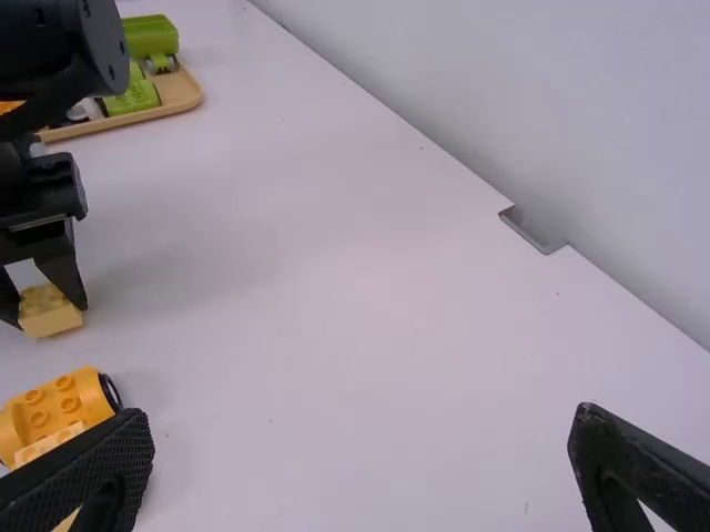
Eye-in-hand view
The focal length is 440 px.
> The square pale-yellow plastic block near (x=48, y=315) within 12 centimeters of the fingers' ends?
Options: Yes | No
No
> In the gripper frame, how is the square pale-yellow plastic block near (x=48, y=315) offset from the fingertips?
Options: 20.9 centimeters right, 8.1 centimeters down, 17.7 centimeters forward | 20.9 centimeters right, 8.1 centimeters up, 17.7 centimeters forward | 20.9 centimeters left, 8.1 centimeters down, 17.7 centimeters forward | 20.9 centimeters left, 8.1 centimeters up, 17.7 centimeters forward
20.9 centimeters left, 8.1 centimeters down, 17.7 centimeters forward
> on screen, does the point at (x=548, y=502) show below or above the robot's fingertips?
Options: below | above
below
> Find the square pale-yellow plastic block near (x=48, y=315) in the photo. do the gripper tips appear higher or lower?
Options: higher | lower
lower
